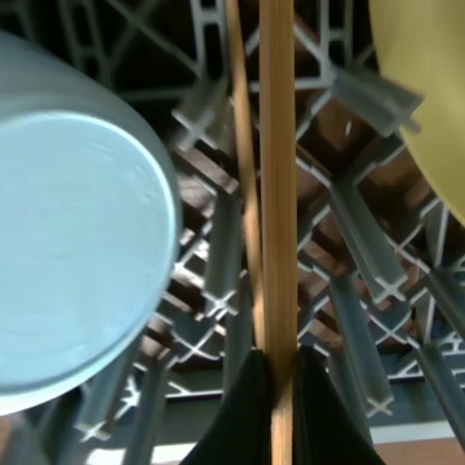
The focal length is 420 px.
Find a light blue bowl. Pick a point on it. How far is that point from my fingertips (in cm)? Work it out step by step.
Where the fingertips would meet: at (271, 385), depth ≈ 9.5 cm
Light blue bowl: at (17, 246), depth ≈ 10.6 cm
Ahead = object depth - fingertip depth = 10.6 - 9.5 = 1.1 cm
Right of the fingertips ≈ -6.5 cm
Down from the fingertips ≈ -3.1 cm
Straight-line distance = sqrt(ahead^2 + right^2 + down^2) = sqrt(1.1^2 + (-6.5)^2 + (-3.1)^2) = 7.3 cm
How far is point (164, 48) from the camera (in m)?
0.164
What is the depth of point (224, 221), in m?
0.166
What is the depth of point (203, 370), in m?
0.266
